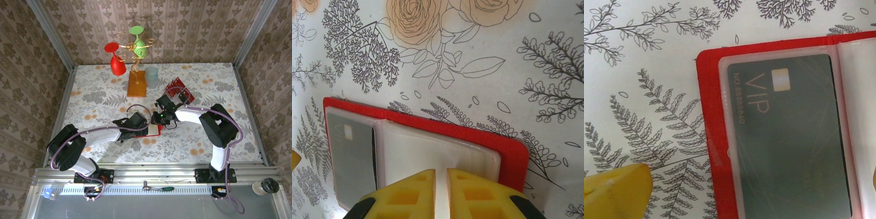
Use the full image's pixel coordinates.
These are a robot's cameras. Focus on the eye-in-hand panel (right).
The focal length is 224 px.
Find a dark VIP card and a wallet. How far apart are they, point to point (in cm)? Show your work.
Dark VIP card: at (790, 136), depth ≈ 11.2 cm
Wallet: at (707, 125), depth ≈ 11.3 cm
Gap across the image ≈ 4.2 cm
Depth gap = 11.3 - 11.2 = 0.1 cm
Straight-line distance = sqrt(gap across the image^2 + depth gap^2) = sqrt(4.2^2 + 0.1^2) = 4.2 cm
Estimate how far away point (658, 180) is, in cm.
11.4
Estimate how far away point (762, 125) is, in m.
0.11
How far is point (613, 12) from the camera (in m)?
0.12
